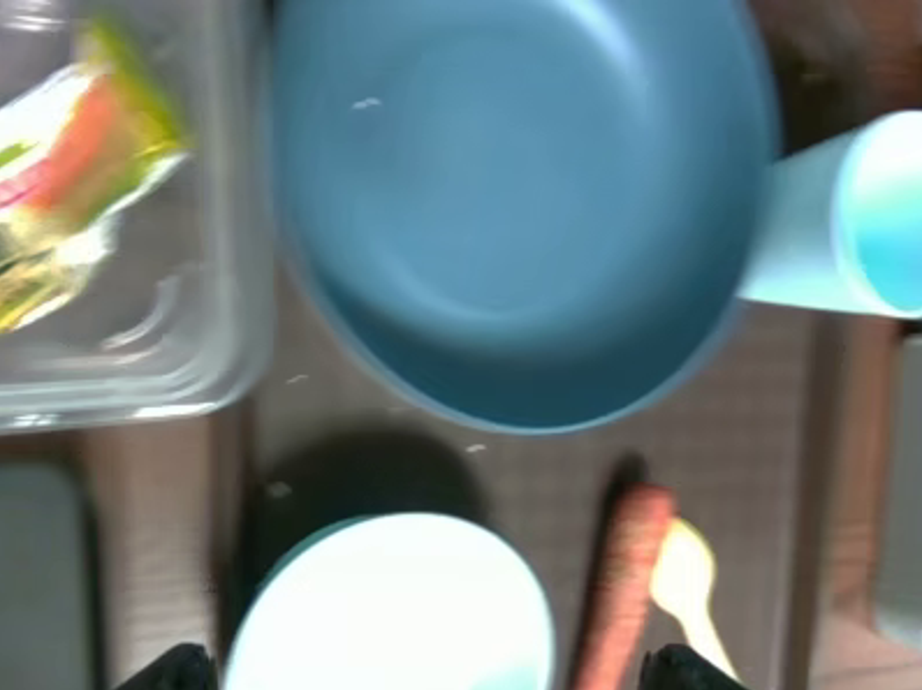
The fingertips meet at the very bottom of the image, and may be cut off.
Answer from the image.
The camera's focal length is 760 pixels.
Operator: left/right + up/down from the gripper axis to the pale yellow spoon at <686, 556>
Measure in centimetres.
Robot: 12.3 cm to the right and 14.3 cm down
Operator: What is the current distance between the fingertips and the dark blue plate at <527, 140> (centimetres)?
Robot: 26.7 cm
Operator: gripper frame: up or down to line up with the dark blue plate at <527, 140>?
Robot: up
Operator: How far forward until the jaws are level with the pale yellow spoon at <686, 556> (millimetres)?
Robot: 220 mm
